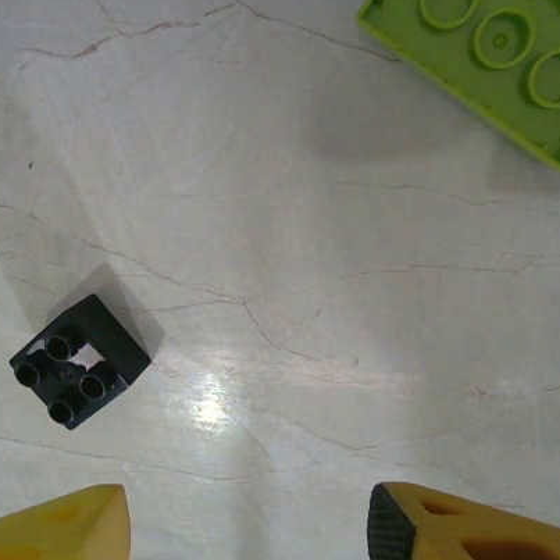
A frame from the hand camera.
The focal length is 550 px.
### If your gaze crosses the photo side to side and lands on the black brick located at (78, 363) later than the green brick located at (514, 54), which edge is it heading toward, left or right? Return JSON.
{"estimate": "left"}

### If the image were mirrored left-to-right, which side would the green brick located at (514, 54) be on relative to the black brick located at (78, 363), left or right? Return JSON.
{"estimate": "left"}

